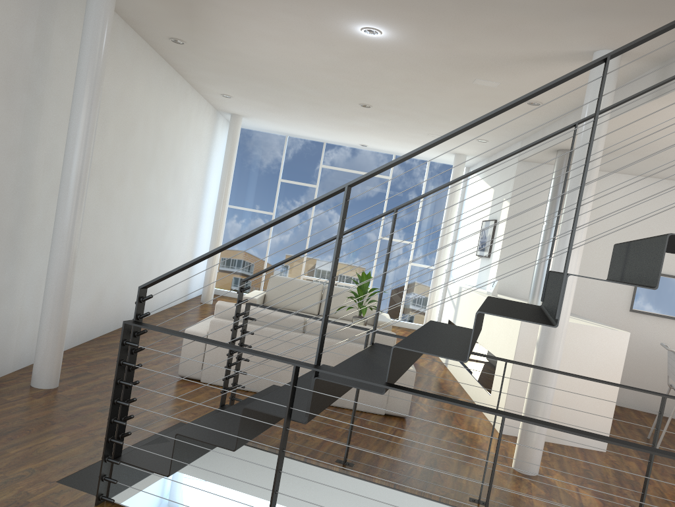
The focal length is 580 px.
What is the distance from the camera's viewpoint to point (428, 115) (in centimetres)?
552

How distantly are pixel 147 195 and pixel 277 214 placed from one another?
319 centimetres

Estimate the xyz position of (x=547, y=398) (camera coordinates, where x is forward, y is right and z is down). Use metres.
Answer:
(3.30, 1.19, 0.73)

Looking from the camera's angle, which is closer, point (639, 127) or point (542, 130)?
point (639, 127)

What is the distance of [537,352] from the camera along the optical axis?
334 centimetres

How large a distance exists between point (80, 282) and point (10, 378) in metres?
0.99

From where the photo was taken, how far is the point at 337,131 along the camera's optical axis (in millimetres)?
7190

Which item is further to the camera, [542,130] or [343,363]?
[542,130]

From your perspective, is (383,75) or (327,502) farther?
(383,75)

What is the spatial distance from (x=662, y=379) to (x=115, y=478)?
201 inches

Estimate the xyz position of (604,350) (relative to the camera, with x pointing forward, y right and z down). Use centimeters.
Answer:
(400, 183, 56)

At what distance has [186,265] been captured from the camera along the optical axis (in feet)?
7.05

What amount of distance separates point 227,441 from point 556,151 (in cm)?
410

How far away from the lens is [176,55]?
4937 millimetres

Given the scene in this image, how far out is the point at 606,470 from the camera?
3654 millimetres

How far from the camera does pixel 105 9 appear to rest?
3.23m

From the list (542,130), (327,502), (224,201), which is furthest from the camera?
(224,201)

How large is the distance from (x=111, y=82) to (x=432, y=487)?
3444 mm

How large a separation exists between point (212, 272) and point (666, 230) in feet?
16.6

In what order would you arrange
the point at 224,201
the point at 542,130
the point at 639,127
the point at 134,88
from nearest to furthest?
the point at 639,127 < the point at 134,88 < the point at 542,130 < the point at 224,201

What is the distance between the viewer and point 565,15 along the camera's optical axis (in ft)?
9.39

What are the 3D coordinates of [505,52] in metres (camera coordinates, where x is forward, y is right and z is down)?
(3.51, 1.01, -1.30)

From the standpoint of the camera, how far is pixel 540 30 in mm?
3096
